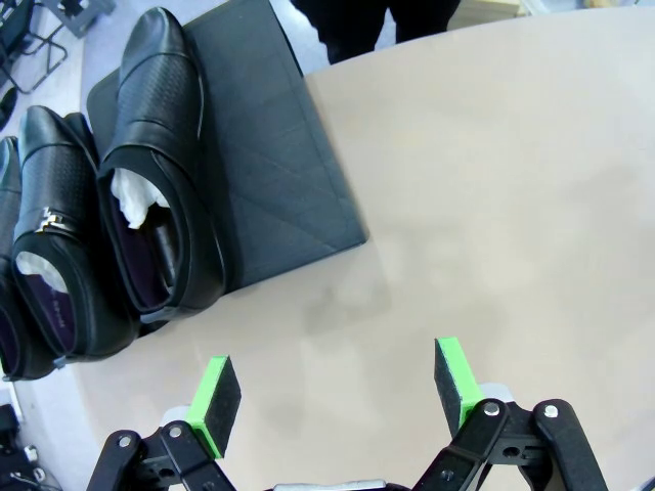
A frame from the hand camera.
Question: which is nearer, the spot at pixel (x=191, y=88) or the spot at pixel (x=470, y=52)
Answer: the spot at pixel (x=191, y=88)

Question: What distance separates the spot at pixel (x=17, y=281) from the camera, in cm? Roughly is fine.
Answer: 25 centimetres

Question: Depth estimate for the spot at pixel (x=430, y=347), please. Report lengths in cm. Roughly is fine.
Answer: 34 centimetres

